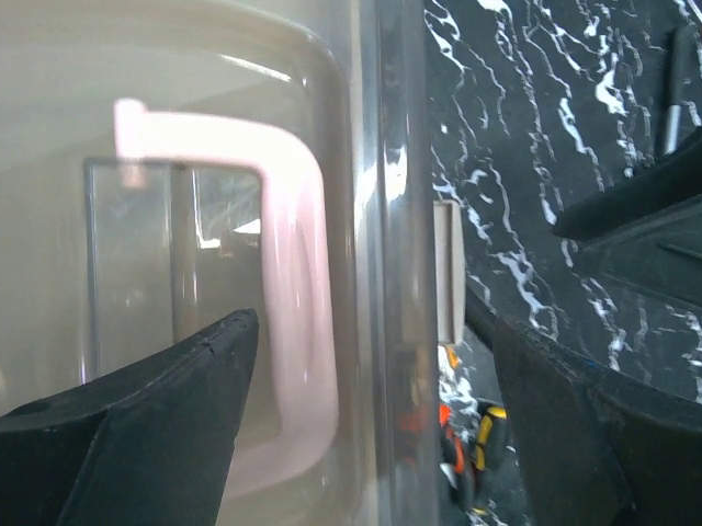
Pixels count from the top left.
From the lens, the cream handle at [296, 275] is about 15 cm away.
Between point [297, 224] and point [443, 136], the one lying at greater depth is point [443, 136].
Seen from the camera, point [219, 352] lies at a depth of 12 cm.
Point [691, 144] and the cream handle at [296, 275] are 24 cm apart.
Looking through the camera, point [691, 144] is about 25 cm away.
